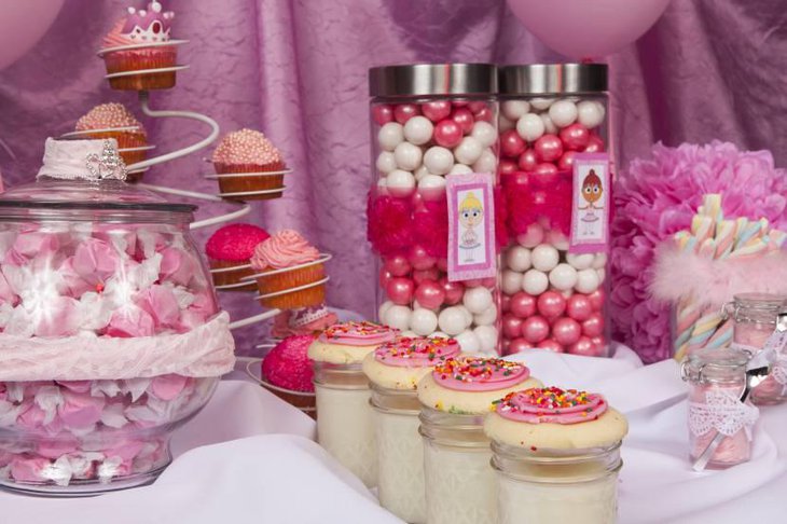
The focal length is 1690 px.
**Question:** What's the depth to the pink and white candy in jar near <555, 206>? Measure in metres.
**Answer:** About 1.45 m from the camera.

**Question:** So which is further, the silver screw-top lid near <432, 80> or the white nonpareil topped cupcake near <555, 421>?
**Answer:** The silver screw-top lid is deeper.

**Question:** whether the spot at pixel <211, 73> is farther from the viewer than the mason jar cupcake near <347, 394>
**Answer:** Yes

